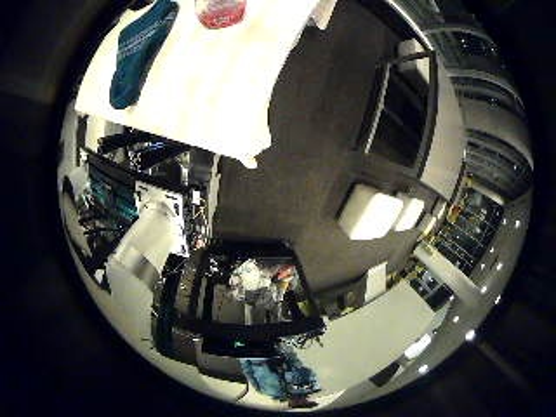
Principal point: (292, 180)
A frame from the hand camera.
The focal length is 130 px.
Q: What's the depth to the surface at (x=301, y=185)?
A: 107.2 cm
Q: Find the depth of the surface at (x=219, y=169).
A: 81.4 cm
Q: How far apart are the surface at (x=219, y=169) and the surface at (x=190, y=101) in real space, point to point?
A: 69.1 cm
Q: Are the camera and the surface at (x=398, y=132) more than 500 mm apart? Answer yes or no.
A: yes
